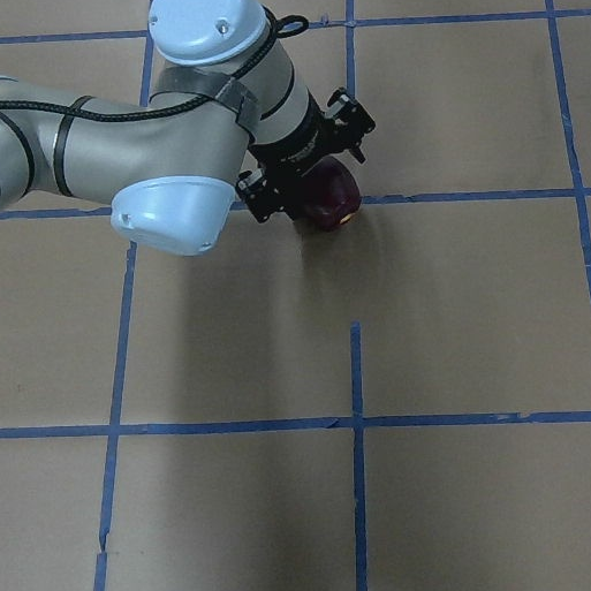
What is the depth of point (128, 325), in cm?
84.0
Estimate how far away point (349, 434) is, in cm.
78.0
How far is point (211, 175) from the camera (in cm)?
54.1
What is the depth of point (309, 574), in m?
0.731
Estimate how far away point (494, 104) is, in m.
0.924
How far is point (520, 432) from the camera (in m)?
0.773
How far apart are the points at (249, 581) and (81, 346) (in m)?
0.288
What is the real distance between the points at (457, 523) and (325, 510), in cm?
12.3
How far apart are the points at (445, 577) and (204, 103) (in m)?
0.475
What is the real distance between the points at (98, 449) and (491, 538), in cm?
38.4
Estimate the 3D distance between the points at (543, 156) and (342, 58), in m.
0.261
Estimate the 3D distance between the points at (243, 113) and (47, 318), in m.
0.412
